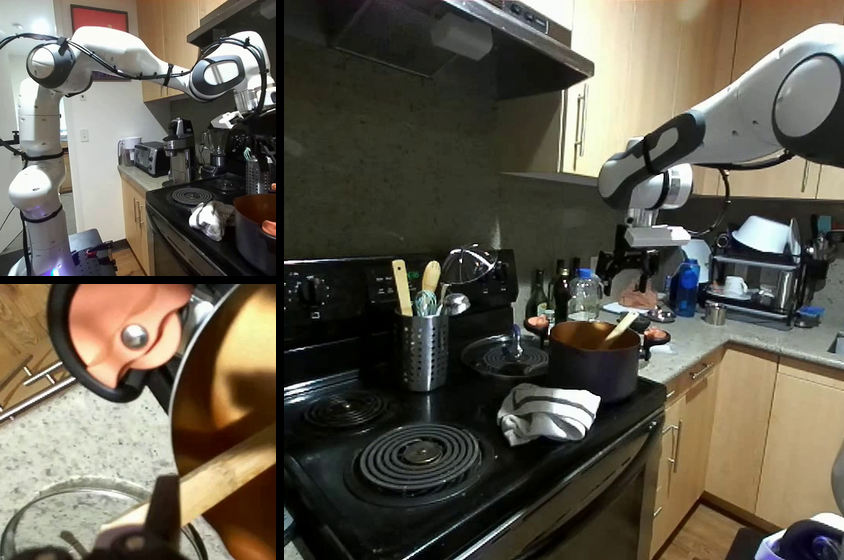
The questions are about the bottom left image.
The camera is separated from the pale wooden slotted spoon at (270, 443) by 30 centimetres.
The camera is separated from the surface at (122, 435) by 50 centimetres.
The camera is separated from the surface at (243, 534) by 32 centimetres.
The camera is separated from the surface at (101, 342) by 24 centimetres.
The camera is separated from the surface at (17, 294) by 144 centimetres.
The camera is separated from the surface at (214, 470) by 28 centimetres.
